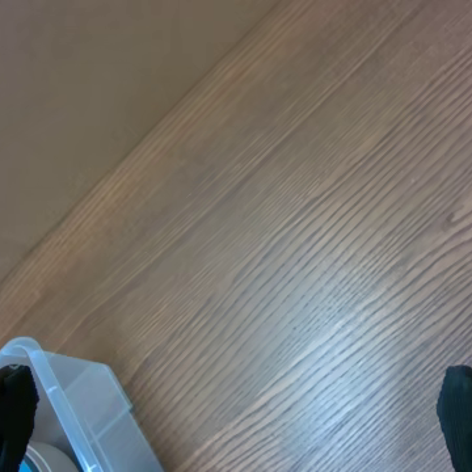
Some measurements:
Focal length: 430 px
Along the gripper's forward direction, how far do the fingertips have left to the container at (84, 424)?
approx. 20.5 cm
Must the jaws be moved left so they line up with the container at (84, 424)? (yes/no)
yes
